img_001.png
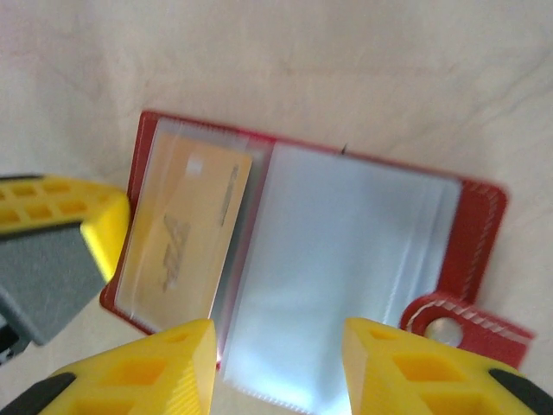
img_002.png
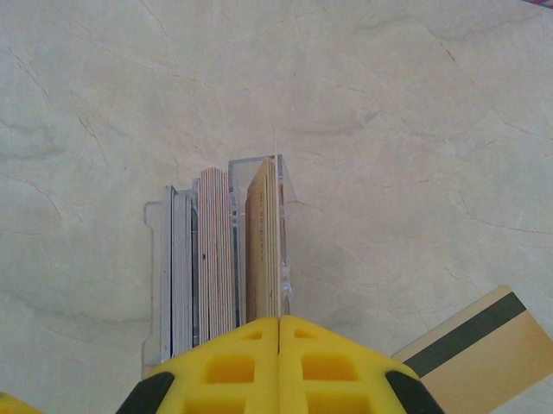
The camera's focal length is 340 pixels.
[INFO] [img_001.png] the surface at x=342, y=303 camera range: 12.7 centimetres
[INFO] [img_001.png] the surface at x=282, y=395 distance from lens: 13.5 centimetres
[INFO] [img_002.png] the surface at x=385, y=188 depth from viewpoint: 23.0 centimetres
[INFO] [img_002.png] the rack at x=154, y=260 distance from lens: 24.4 centimetres
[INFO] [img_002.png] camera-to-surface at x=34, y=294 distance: 25.2 centimetres
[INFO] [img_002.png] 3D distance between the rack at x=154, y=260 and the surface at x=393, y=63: 22.3 centimetres
